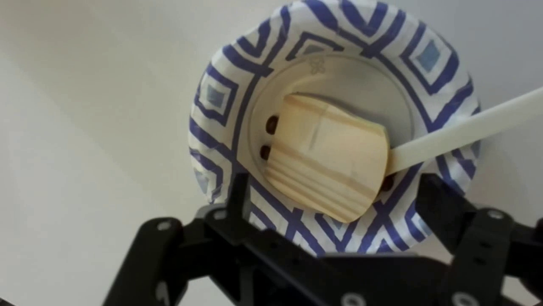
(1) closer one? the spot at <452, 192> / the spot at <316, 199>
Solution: The spot at <452, 192>, it seems.
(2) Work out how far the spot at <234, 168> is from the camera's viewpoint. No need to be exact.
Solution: Approximately 7 inches.
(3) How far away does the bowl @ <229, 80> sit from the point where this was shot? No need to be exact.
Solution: Roughly 6 inches.
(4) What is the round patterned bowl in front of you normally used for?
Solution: Holding or serving food
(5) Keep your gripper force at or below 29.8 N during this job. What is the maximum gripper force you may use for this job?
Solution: 29.8 N
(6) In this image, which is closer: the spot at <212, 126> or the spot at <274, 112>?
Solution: The spot at <212, 126> sits closer.
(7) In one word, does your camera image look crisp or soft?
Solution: Soft
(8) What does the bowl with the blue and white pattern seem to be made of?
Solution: It seems to be made of paper.
